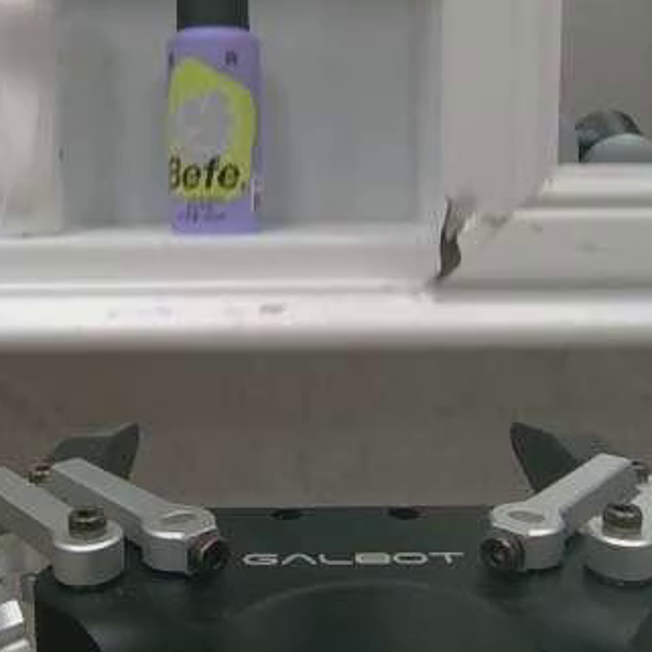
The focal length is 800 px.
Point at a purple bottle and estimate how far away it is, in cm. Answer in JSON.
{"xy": [216, 100], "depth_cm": 36.5}
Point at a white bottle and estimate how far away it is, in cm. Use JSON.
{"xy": [19, 72], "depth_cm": 36.0}
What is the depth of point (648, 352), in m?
0.455
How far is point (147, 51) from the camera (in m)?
0.434
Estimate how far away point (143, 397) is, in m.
0.462
